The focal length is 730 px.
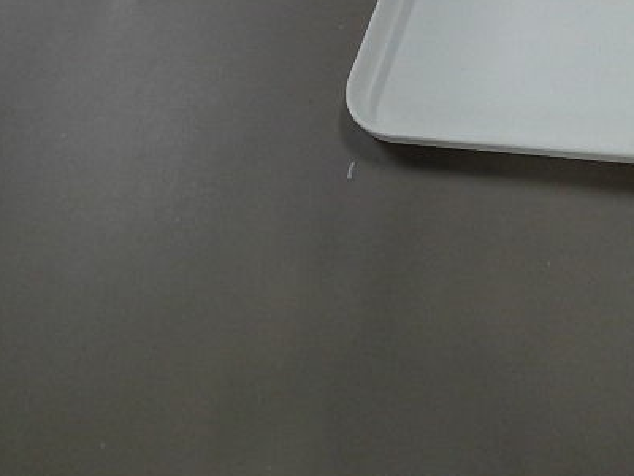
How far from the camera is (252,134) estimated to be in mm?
403

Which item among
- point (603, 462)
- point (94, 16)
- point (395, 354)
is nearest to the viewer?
point (603, 462)

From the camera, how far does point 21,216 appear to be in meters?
0.439

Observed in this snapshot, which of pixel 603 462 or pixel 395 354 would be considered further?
pixel 395 354

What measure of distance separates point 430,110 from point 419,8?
7.1 centimetres

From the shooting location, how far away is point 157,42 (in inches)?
18.46

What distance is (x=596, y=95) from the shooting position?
33.6cm

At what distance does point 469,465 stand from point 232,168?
0.197 meters

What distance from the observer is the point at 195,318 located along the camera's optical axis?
1.189 ft

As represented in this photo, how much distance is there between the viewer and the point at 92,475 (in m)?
0.343

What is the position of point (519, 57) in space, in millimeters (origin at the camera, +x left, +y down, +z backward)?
(-101, -90, -361)

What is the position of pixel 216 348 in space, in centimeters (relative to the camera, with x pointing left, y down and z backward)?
(4.7, 5.2, -35.0)

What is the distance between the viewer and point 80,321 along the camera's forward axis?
387 mm

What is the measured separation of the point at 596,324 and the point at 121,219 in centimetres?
25.3

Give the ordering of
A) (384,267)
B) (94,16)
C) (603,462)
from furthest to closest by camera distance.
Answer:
(94,16) > (384,267) > (603,462)

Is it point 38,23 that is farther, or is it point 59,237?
point 38,23

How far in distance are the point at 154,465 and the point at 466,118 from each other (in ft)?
0.713

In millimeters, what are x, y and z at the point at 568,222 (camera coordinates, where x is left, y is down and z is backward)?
(-108, -7, -315)

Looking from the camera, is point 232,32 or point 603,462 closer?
point 603,462

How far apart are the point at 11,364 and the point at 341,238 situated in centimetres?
18.8

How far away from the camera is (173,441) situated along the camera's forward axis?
0.337 m

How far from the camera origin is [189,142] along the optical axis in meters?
0.418

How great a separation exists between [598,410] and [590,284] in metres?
0.051
